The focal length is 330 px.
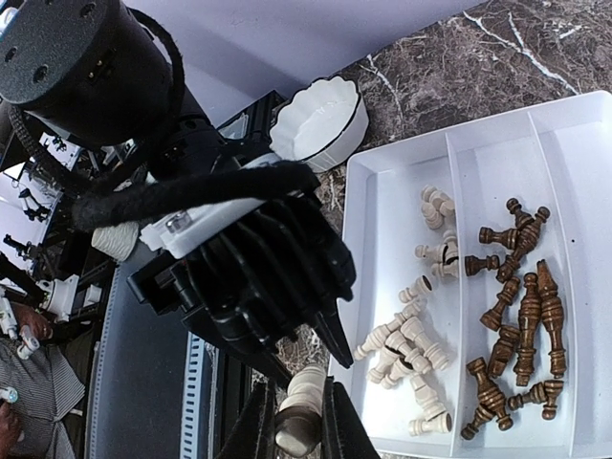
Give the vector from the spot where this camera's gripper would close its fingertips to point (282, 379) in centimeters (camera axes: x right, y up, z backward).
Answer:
(-0.8, -2.2, -5.8)

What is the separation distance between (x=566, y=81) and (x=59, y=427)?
49.66 inches

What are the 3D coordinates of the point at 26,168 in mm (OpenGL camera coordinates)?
(-2724, 619, -2481)

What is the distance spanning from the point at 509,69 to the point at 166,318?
1.911 ft

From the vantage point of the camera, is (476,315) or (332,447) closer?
(332,447)

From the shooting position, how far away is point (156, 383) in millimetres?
434

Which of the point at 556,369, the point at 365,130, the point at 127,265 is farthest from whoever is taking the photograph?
the point at 127,265

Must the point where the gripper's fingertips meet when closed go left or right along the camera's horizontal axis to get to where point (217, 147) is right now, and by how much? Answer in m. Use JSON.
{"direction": "left", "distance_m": 0.041}

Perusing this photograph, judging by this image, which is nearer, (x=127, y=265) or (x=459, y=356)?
(x=459, y=356)

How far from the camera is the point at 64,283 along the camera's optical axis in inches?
32.86

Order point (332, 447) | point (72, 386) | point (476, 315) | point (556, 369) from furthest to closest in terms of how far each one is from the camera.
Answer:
point (72, 386) > point (476, 315) > point (556, 369) > point (332, 447)

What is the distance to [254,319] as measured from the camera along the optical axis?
6.7cm

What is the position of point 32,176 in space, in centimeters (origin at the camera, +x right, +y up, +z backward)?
(-268.5, 54.5, -254.2)

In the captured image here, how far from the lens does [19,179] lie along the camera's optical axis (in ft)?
8.143

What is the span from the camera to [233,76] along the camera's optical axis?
1.798ft

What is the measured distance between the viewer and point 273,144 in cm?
44.4

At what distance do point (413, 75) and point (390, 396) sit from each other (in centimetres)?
36.4

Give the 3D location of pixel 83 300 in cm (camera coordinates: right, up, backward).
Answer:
(-59.2, -19.6, -76.5)

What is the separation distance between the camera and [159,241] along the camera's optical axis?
0.090 m

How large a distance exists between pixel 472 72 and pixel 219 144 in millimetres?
314

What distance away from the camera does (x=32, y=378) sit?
0.672 metres

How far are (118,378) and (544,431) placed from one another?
0.649 m

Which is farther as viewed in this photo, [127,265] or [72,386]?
[72,386]

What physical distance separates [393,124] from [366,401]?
292mm

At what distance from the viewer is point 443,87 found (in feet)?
1.081

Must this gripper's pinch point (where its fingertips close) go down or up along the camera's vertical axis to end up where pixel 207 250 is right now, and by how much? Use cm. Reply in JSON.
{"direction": "up", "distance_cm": 4.7}

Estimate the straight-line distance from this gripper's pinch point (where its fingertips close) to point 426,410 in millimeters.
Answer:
164
